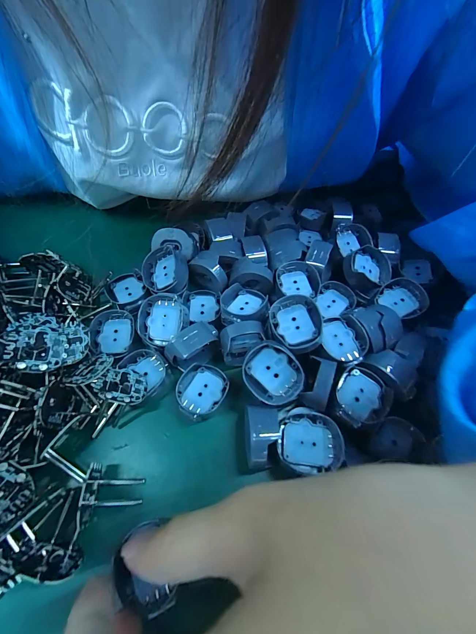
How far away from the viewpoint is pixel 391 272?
177 mm

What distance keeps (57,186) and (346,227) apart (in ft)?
0.679

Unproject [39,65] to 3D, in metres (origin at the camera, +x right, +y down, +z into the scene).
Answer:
(-0.095, -0.121, 0.134)

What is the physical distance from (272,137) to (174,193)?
0.074 meters

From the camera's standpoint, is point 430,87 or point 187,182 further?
point 187,182

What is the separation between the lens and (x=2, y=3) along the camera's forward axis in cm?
11.6

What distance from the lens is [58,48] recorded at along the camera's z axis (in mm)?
129

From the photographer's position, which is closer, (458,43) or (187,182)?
(458,43)

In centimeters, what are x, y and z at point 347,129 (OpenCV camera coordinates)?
(5.9, -10.1, 15.0)

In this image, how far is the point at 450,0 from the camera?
0.337ft

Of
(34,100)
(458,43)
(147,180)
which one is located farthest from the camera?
(147,180)

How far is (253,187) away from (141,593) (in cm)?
22.6

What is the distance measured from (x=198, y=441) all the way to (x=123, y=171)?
16.7 cm

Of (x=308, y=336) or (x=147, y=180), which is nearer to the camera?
(x=308, y=336)

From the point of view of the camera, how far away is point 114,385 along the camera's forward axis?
0.444 ft

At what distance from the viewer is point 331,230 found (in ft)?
0.656

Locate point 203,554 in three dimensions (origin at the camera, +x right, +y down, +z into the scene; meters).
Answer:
(-0.009, 0.065, 0.077)

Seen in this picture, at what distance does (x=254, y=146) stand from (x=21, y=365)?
0.554 feet

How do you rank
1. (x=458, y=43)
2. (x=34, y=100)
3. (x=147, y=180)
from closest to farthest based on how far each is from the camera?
(x=458, y=43), (x=34, y=100), (x=147, y=180)

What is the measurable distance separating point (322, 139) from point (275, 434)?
0.159 meters

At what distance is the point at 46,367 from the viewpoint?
13.0 cm

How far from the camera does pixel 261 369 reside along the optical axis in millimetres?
133

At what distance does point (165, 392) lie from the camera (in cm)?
15.3
